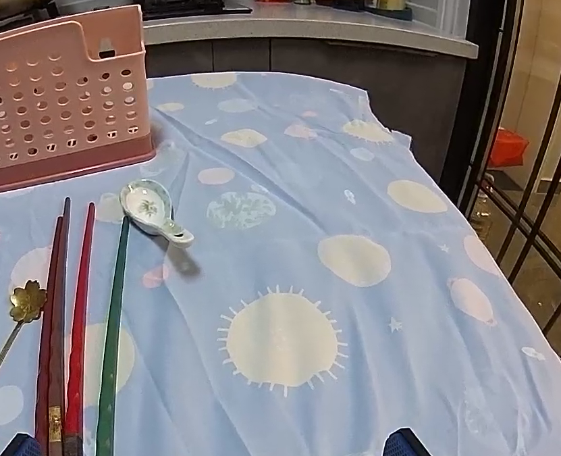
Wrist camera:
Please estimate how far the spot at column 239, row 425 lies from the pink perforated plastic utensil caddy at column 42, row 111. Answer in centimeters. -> Best guess: 30 cm.
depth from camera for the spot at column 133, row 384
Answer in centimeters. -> Around 19 cm.
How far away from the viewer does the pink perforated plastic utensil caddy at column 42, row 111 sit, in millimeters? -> 309 mm from the camera.
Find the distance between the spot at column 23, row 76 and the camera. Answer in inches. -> I'd estimate 11 in.
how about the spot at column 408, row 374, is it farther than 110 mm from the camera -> yep
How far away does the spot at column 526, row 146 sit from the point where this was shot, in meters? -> It's roughly 1.33 m from the lens.
